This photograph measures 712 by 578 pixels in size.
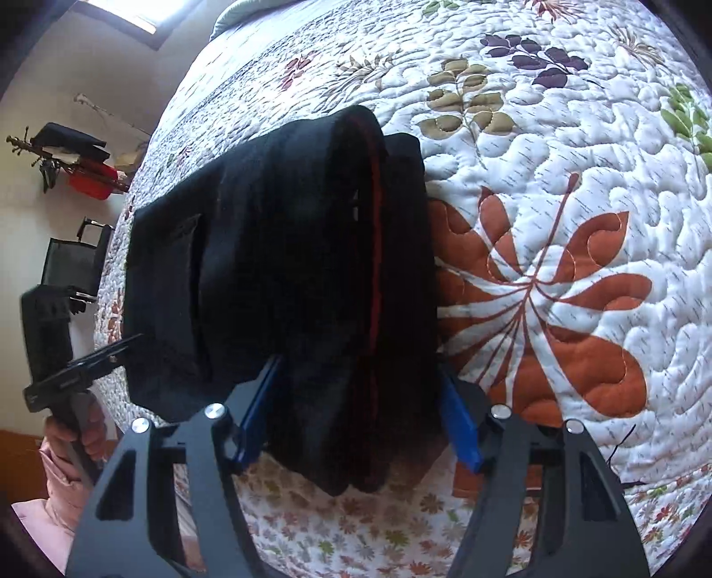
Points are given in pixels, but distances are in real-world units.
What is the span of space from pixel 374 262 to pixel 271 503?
0.641ft

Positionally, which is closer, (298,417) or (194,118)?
(298,417)

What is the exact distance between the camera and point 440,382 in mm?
98

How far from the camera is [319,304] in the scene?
10.7 centimetres

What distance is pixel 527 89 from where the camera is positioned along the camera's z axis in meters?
0.11

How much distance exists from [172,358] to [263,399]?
0.416 feet

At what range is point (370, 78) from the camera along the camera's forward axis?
17.6 centimetres

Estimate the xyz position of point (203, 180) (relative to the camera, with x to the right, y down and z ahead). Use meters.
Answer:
(-0.093, -0.067, 0.134)

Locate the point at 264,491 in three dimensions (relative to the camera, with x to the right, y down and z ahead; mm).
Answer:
(-74, 155, 162)

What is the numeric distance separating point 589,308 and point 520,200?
0.191ft

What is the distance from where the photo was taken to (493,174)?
4.51 inches

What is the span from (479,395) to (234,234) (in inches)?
4.80

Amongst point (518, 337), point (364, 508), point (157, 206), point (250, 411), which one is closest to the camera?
point (250, 411)

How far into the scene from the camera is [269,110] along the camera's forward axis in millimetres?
247

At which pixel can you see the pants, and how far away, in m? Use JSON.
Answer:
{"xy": [285, 266], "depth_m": 0.110}

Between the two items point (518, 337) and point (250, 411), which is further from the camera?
point (518, 337)

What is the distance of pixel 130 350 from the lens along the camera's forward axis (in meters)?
0.17

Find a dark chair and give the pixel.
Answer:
(71, 262)

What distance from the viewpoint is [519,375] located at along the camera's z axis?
96mm
